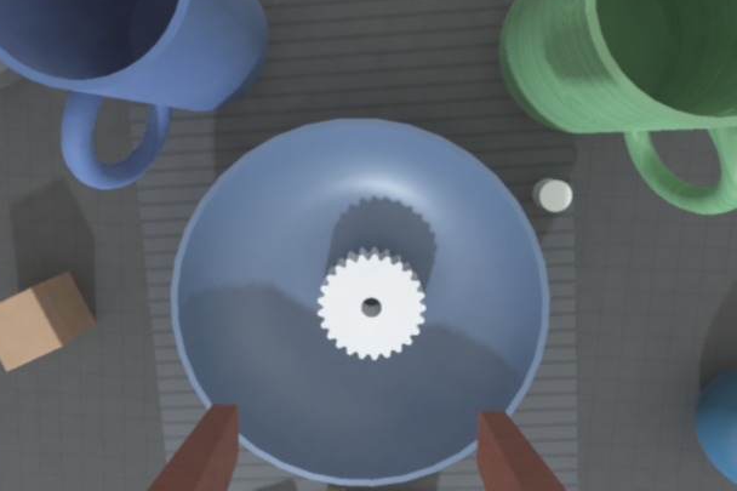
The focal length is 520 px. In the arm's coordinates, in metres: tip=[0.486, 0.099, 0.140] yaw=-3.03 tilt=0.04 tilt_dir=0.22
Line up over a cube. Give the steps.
Cube: at (35, 320)
Going straight down, the gripper lands at: (364, 301)
Offset right in the picture ≈ -0.158 m
Offset up in the picture ≈ -0.007 m
Picture right, in the arm's axes = (cos(yaw), sin(yaw)) = (cos(-3.03), sin(-3.03)) = (-0.994, -0.111)
Picture up, in the arm's axes = (-sin(yaw), cos(yaw)) = (0.111, -0.994)
Move = offset right × picture right + offset up × picture up = -0.158 × (-0.994, -0.111) + (-0.007) × (0.111, -0.994) = (0.156, 0.024) m
New position = tip + move = (0.486, 0.099) + (0.156, 0.024) = (0.642, 0.123) m
Length of the move = √(0.156² + 0.024²) = 0.158 m
Lined up to begin with (within 0.02 m)? 0.158 ≥ 0.02, so no
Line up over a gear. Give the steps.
Gear: at (377, 319)
Going straight down, the gripper lands at: (364, 301)
Offset right in the picture ≈ 0.007 m
Offset up in the picture ≈ -0.003 m
Picture right, in the arm's axes = (cos(yaw), sin(yaw)) = (cos(-3.03), sin(-3.03)) = (-0.994, -0.111)
Picture up, in the arm's axes = (-sin(yaw), cos(yaw)) = (0.111, -0.994)
Move = offset right × picture right + offset up × picture up = 0.007 × (-0.994, -0.111) + (-0.003) × (0.111, -0.994) = (-0.007, 0.002) m
New position = tip + move = (0.486, 0.099) + (-0.007, 0.002) = (0.479, 0.101) m
Length of the move = √((-0.007)² + 0.002²) = 0.007 m
Lined up to begin with (within 0.02 m)? 0.007 < 0.02, so yes
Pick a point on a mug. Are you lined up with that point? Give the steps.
Mug: at (110, 16)
Going straight down, the gripper lands at: (364, 301)
Offset right in the picture ≈ -0.121 m
Offset up in the picture ≈ 0.137 m
Picture right, in the arm's axes = (cos(yaw), sin(yaw)) = (cos(-3.03), sin(-3.03)) = (-0.994, -0.111)
Picture up, in the arm's axes = (-sin(yaw), cos(yaw)) = (0.111, -0.994)
Move = offset right × picture right + offset up × picture up = -0.121 × (-0.994, -0.111) + 0.137 × (0.111, -0.994) = (0.135, -0.123) m
New position = tip + move = (0.486, 0.099) + (0.135, -0.123) = (0.621, -0.024) m
Length of the move = √(0.135² + (-0.123)²) = 0.183 m
Lined up (within 0.02 m)? 0.183 ≥ 0.02, so no
